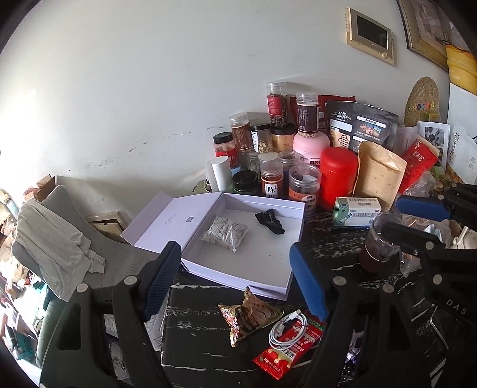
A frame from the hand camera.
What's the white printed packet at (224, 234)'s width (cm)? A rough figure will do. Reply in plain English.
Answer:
To fit around the white printed packet at (224, 234), the fingers should spread 8 cm.
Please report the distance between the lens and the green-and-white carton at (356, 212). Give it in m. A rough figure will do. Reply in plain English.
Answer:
From where the picture was taken, the green-and-white carton at (356, 212) is about 0.37 m away.
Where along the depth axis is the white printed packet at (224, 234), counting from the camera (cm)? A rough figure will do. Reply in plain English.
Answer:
The z-distance from the camera to the white printed packet at (224, 234) is 41 cm.
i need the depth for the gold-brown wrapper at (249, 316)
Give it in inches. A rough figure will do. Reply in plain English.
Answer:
The gold-brown wrapper at (249, 316) sits 10 in from the camera.
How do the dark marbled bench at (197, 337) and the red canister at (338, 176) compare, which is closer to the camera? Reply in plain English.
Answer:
Depth-wise, of the dark marbled bench at (197, 337) and the red canister at (338, 176), the nearer is the dark marbled bench.
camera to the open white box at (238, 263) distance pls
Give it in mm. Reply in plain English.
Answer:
In this image, the depth of the open white box at (238, 263) is roughly 394 mm.
